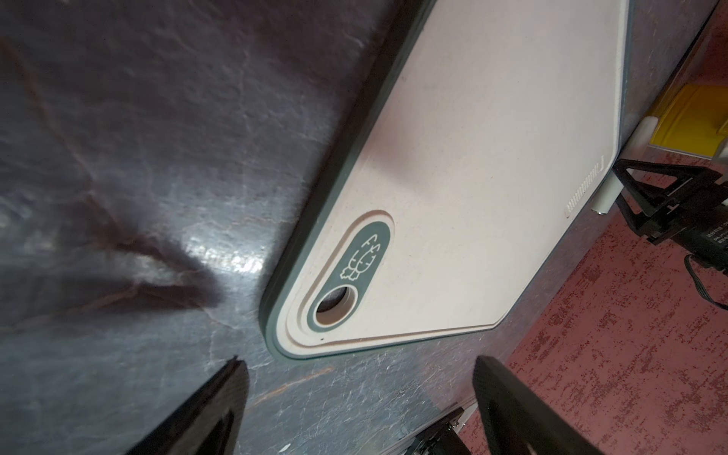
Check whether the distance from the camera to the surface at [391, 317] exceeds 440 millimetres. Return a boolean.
false
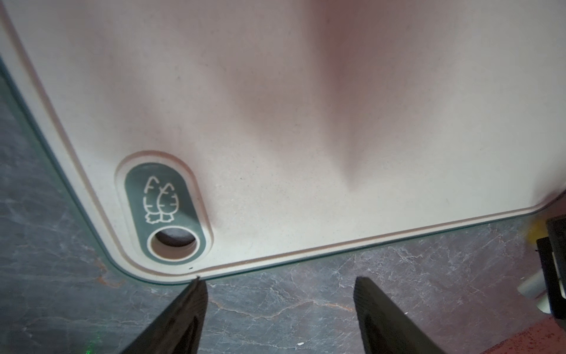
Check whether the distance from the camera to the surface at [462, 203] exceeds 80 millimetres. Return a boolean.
true
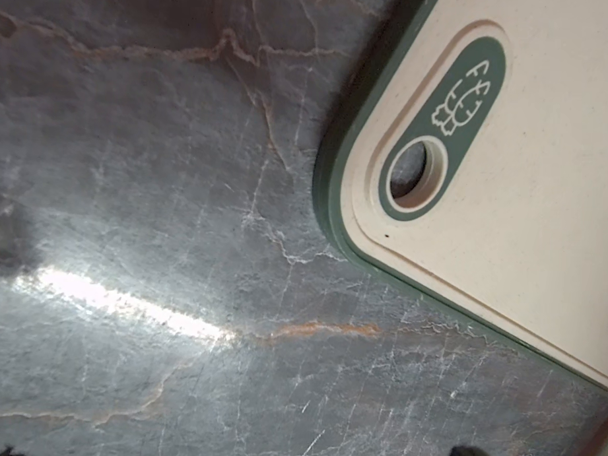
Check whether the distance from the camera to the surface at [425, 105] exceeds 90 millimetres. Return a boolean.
true
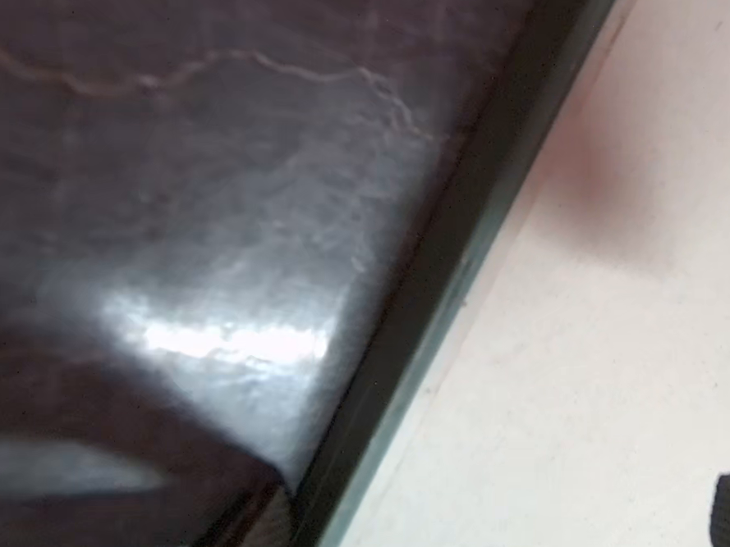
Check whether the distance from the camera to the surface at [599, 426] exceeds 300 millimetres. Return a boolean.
false
